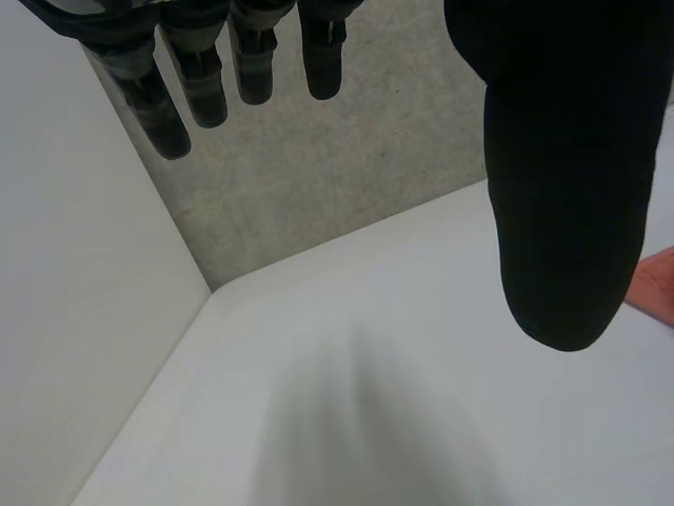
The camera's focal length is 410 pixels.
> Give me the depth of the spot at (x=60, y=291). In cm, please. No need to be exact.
38
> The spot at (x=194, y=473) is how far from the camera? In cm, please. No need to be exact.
28
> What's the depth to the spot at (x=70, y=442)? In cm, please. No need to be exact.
33
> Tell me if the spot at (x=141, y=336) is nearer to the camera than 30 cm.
no
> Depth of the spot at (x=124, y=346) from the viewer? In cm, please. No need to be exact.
43
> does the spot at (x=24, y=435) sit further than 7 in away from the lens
yes
